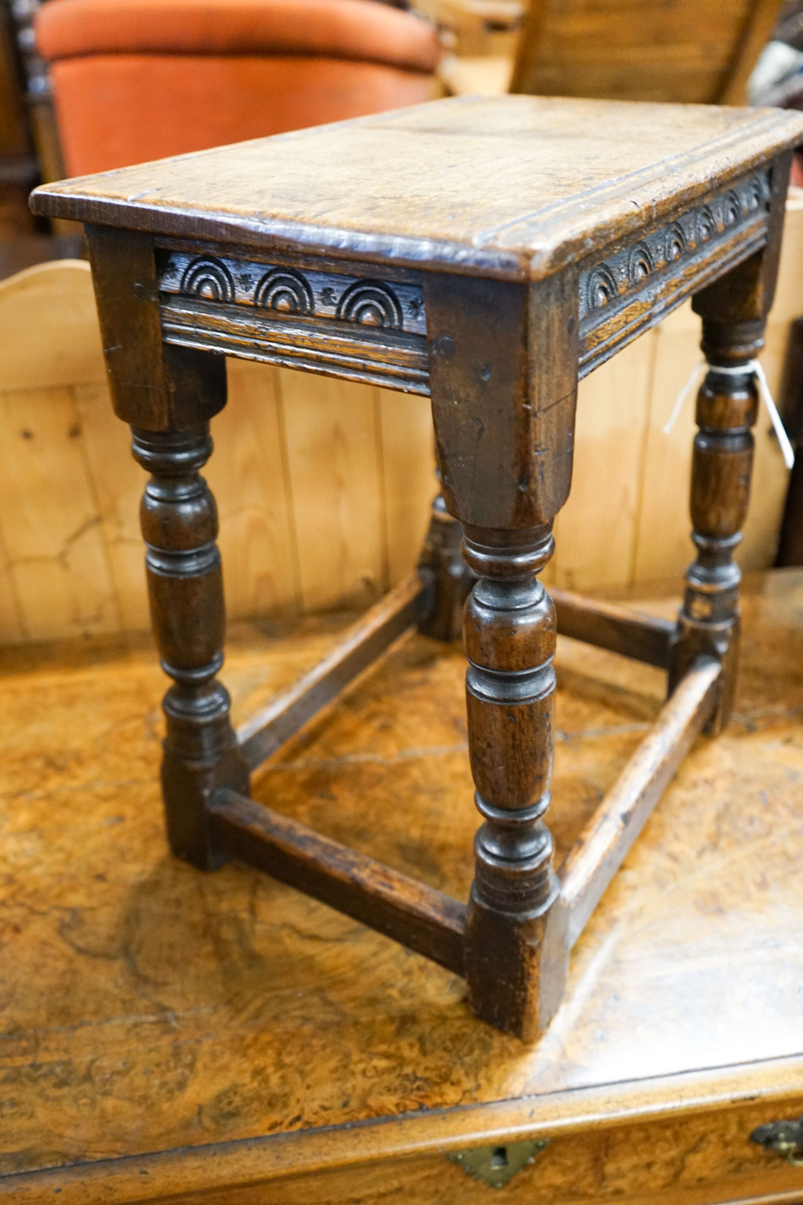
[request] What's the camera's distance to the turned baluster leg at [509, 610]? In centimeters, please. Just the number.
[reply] 91.6
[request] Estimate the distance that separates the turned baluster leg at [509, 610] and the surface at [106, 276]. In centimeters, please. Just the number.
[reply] 31.9
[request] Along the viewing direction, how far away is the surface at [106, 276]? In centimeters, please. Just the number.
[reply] 97.3
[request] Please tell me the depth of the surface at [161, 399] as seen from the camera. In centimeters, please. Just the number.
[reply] 100.1
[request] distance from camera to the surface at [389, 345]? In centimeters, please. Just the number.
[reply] 88.2
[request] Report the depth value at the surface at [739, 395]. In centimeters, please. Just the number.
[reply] 121.1
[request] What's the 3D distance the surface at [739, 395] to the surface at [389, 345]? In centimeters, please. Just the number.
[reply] 42.0
